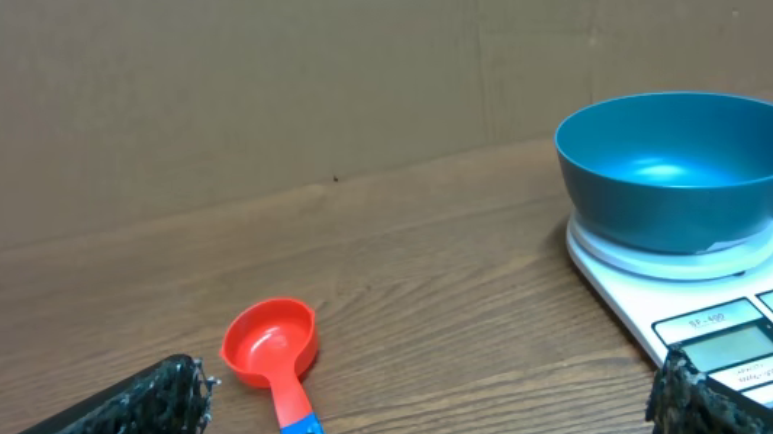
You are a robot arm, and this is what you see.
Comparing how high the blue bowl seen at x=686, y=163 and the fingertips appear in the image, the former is higher.
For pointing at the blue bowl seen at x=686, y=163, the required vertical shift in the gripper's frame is down.
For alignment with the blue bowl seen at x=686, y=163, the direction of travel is right.
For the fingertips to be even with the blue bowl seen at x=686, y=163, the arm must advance 30.9 centimetres.
